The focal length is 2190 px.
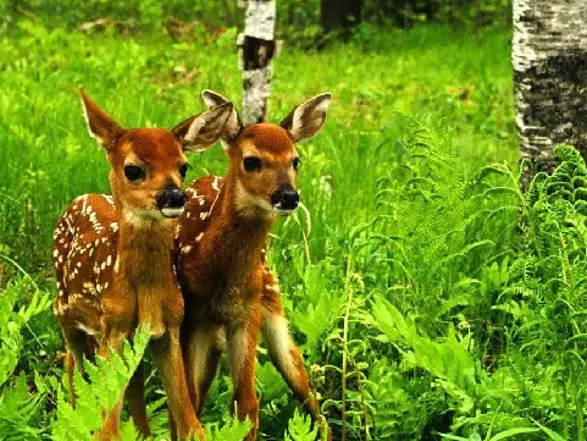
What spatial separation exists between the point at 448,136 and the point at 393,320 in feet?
6.16

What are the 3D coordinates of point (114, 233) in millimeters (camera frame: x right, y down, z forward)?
(-511, 38, 6248)

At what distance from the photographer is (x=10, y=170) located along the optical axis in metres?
11.6

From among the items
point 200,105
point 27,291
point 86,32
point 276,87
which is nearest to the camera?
point 27,291

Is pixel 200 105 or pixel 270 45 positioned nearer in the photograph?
pixel 270 45

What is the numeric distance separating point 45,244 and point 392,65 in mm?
15717

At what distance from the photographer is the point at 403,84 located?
23327mm

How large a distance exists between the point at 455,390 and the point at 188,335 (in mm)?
1065

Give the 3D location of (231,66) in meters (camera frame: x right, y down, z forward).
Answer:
(-0.67, -1.66, 23.60)

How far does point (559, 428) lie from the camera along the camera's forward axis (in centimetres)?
697

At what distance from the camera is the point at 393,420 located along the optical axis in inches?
285

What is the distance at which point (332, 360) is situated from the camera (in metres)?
7.84

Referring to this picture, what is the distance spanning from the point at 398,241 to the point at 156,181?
3565 mm

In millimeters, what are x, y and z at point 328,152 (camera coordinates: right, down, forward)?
(238, -459, 14697)

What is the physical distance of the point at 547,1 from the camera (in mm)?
10744

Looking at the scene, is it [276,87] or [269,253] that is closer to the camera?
[269,253]

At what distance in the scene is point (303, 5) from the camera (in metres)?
36.1

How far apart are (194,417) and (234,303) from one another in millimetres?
405

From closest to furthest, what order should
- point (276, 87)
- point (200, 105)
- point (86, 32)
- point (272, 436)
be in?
point (272, 436) → point (200, 105) → point (276, 87) → point (86, 32)

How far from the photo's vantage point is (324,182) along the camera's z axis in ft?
39.0

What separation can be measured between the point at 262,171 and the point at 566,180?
4.93 metres

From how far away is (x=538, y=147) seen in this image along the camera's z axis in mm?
10872

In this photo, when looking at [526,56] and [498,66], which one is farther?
[498,66]
